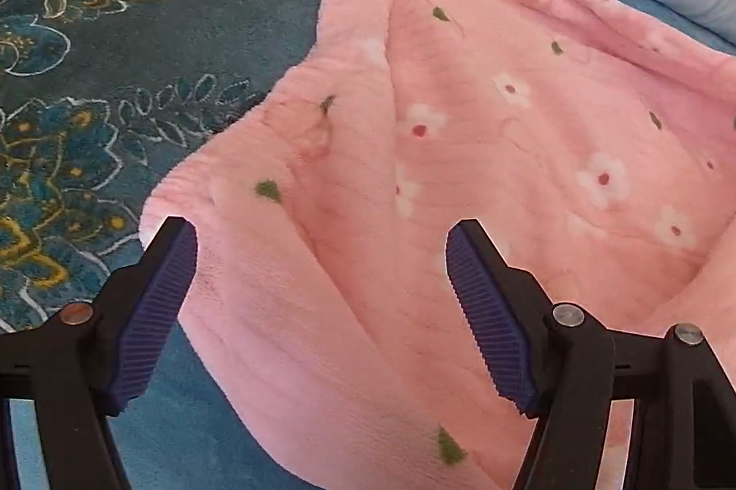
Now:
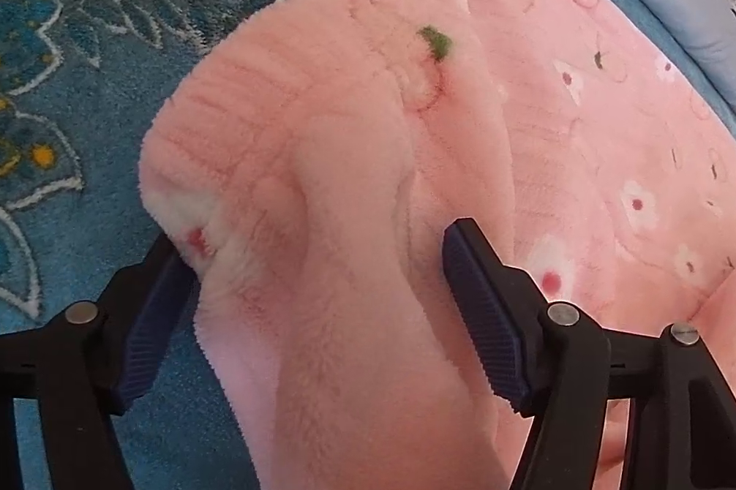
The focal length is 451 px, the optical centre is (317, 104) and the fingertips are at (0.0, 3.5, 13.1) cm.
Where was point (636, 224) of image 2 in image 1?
[604, 198]
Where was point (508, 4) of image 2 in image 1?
[445, 40]
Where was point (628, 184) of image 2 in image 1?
[591, 163]
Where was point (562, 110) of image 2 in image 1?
[507, 120]
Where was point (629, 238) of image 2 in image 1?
[596, 213]
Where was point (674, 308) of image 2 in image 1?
[658, 276]
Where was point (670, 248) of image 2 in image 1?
[649, 215]
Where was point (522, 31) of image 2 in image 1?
[460, 60]
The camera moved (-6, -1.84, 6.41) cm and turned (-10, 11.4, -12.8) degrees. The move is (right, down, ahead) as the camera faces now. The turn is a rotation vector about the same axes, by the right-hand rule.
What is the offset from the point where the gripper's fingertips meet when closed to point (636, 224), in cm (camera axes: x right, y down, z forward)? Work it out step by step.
Same point in image 1: (604, 198)
Lens distortion: too large to triangulate
Estimated depth ≈ 19.8 cm
Right of the camera ≈ 17.8 cm
Down from the camera ≈ 6.6 cm
From the fingertips = (right, down, depth) - fingertips = (17.8, 6.6, 19.8) - (0.0, 3.5, 13.1) = (17.8, 3.1, 6.7) cm
Between the fingers? no
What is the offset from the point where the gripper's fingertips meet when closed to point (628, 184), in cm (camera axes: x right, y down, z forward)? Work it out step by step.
Same point in image 1: (591, 163)
Lens distortion: too large to triangulate
Estimated depth ≈ 21.4 cm
Right of the camera ≈ 18.1 cm
Down from the camera ≈ 4.6 cm
From the fingertips = (right, down, depth) - fingertips = (18.1, 4.6, 21.4) - (0.0, 3.5, 13.1) = (18.1, 1.1, 8.3) cm
Between the fingers? no
